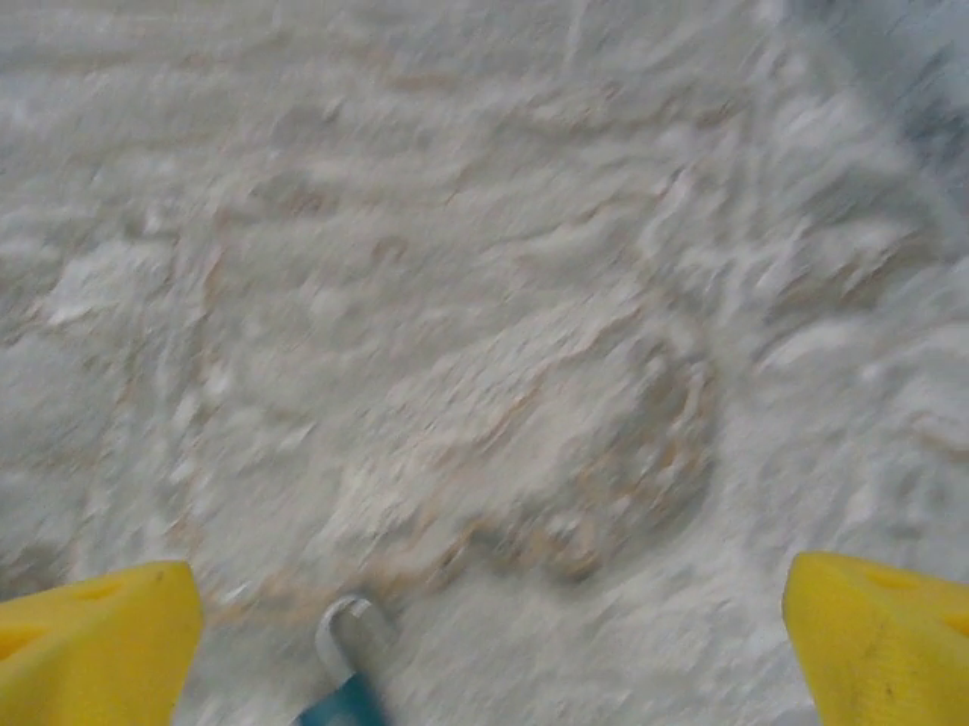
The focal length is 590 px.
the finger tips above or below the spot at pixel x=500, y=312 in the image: below
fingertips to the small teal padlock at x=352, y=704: 5 inches
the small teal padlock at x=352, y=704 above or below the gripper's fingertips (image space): below
